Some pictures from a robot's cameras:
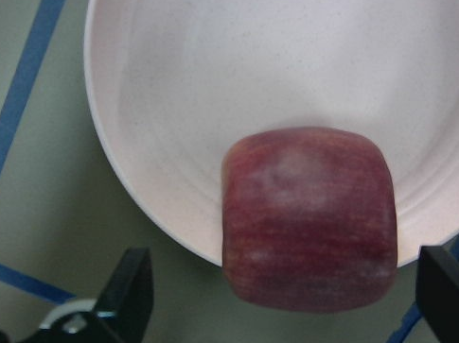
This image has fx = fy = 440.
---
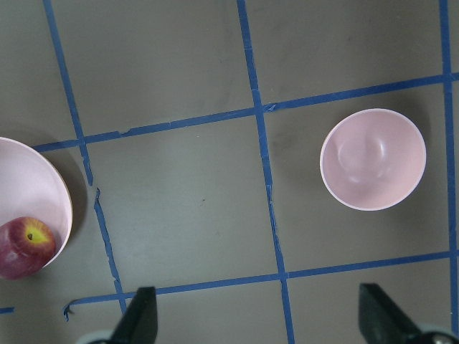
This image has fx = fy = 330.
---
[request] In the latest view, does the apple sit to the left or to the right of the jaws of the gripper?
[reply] left
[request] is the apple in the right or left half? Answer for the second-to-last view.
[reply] right
